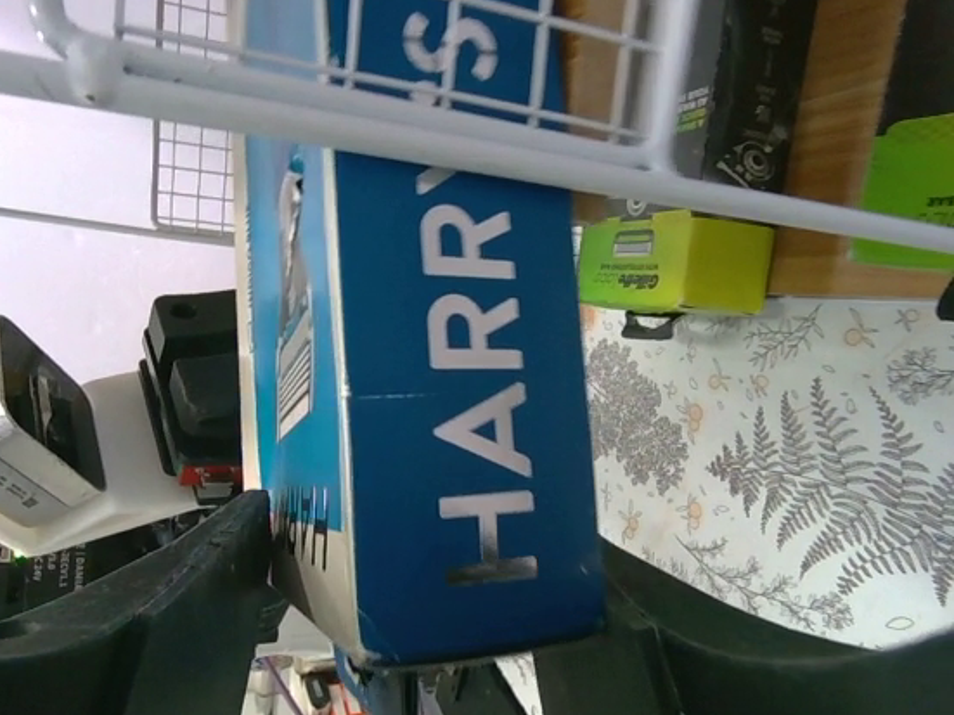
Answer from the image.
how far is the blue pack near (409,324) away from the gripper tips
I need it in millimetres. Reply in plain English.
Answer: The Euclidean distance from the gripper fingertips to the blue pack near (409,324) is 72 millimetres.
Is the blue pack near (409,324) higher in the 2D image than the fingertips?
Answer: Yes.
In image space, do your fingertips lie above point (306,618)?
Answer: Yes.
